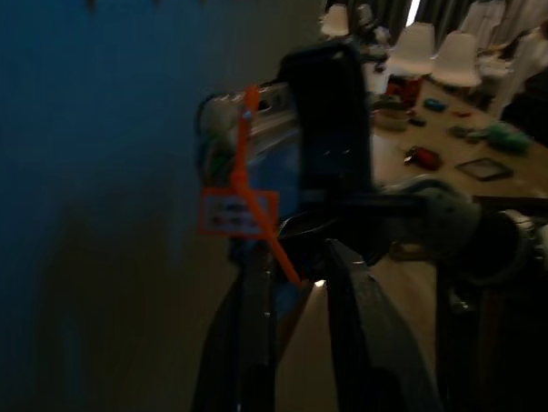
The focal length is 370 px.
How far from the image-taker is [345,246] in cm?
10.1

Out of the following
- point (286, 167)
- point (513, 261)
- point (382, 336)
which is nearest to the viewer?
point (382, 336)

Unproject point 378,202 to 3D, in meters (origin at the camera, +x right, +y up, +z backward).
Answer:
(0.053, 0.002, -0.188)

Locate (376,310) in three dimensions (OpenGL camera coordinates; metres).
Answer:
(0.022, -0.022, -0.076)

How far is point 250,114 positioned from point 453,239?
22.4 centimetres

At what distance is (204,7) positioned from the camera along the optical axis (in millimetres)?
227

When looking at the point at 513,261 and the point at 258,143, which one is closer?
the point at 258,143

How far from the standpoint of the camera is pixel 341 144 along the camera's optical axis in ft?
0.69

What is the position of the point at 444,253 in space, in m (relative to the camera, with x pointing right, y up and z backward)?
(0.136, -0.038, -0.289)

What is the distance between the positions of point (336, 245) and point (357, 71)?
126 mm

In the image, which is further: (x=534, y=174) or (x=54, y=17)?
(x=534, y=174)

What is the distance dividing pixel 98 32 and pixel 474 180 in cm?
84.5

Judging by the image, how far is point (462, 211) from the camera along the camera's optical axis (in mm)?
274

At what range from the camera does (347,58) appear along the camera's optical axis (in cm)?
18.9

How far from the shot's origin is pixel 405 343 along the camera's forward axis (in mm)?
70

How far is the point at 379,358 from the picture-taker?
0.217 feet

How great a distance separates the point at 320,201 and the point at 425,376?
0.14m

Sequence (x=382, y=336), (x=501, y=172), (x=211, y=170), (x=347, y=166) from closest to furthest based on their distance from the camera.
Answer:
1. (x=382, y=336)
2. (x=211, y=170)
3. (x=347, y=166)
4. (x=501, y=172)

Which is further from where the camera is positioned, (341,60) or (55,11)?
(341,60)

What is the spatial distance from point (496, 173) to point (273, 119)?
2.900 feet

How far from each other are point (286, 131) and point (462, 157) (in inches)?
34.33

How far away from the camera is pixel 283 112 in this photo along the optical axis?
0.498 feet

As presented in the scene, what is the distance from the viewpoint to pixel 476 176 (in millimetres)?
827
